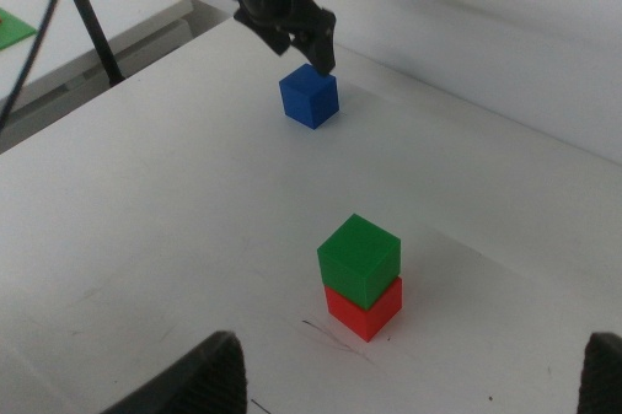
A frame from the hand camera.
Q: If a cord tied at the lens exactly reached the green cube at (x=359, y=251), would it be too short for the blue cube at (x=310, y=100)?
A: Yes.
Q: With focus locked on the green cube at (x=359, y=251), does the blue cube at (x=310, y=100) sit in front of the focus or behind the focus?
A: Behind the focus.
Q: Sweeping a ruler's edge bottom-to-top across the picture, which object does it meet first, the red cube at (x=365, y=321) or the green cube at (x=359, y=251)?
A: The red cube.
